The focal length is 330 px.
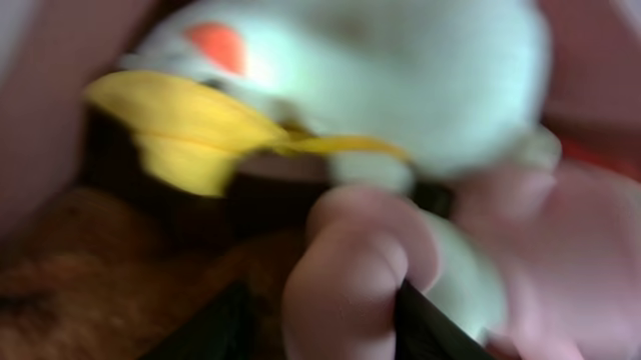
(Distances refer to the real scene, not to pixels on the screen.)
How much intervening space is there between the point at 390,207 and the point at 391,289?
0.03 metres

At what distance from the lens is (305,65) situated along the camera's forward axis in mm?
114

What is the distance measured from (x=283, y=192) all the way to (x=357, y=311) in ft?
0.17

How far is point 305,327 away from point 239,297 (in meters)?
0.02

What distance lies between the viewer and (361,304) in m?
0.08

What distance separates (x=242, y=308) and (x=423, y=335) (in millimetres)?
48

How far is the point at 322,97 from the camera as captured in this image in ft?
0.39

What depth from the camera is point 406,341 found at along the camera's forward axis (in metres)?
0.08

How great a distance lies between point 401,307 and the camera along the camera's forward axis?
3.23 inches

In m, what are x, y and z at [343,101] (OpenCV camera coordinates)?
(0.008, -0.029, 0.119)

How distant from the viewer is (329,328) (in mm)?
78

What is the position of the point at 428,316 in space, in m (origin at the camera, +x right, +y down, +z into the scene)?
(0.023, 0.029, 0.070)

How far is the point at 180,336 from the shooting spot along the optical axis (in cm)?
6.2

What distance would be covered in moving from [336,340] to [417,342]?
1.9 cm

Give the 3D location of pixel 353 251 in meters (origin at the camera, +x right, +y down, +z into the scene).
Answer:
(0.008, 0.018, 0.084)

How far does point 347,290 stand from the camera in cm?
7.9

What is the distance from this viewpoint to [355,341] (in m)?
0.08
